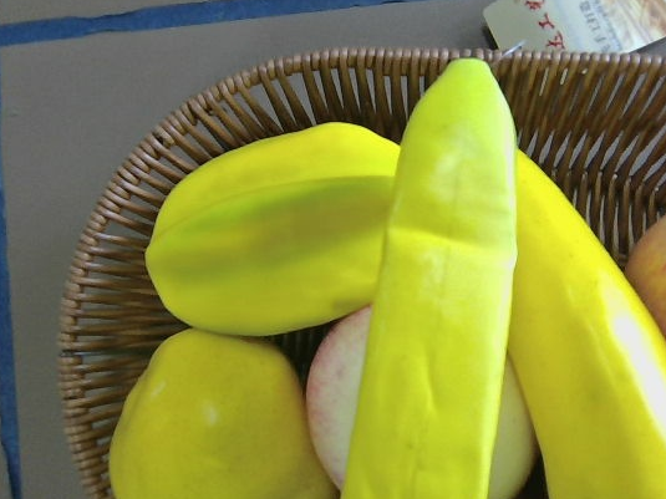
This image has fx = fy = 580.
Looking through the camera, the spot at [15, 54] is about 0.274 metres away.
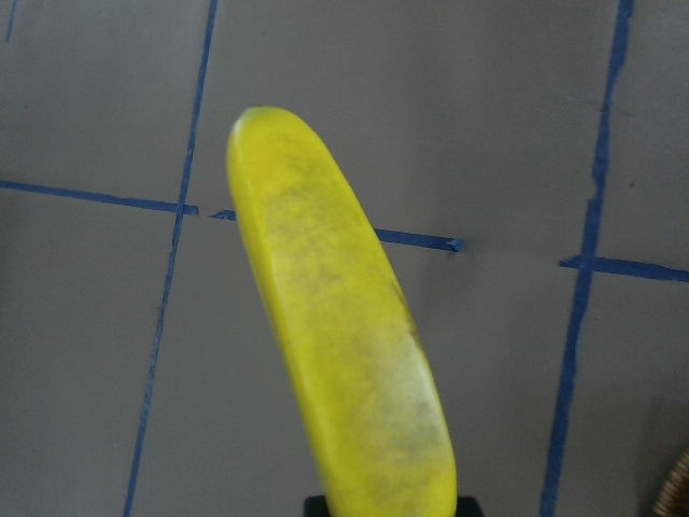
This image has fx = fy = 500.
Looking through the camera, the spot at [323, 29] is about 0.472 metres away.
